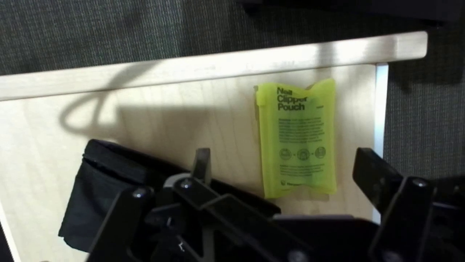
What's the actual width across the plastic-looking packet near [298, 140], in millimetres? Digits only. 58
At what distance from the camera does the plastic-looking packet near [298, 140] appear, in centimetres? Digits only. 20.2
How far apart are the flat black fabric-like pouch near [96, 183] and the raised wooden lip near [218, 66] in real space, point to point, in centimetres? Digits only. 12.5
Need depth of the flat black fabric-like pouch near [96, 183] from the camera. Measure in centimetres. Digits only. 19.5
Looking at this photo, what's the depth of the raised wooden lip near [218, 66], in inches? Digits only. 8.0
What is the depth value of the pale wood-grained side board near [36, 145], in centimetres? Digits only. 22.2
